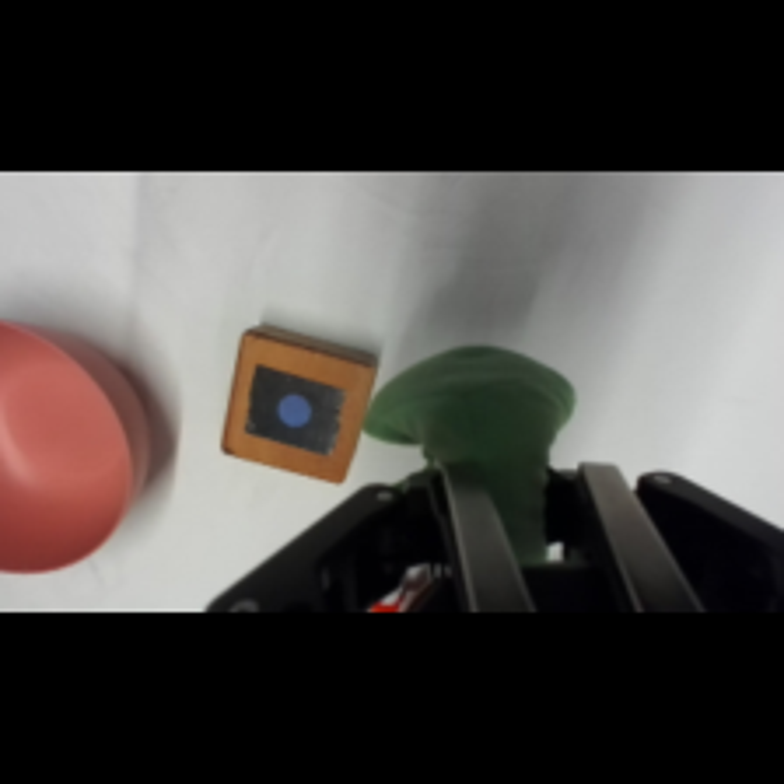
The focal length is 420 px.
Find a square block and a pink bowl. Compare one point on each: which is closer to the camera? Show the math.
Square block: at (299, 404), depth: about 27.8 cm
Pink bowl: at (75, 435), depth: about 32.5 cm
Comparison: 27.8 < 32.5
Closer to the camera: square block
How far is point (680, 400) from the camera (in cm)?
30.8
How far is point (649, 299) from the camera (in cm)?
29.1
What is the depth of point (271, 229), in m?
0.287
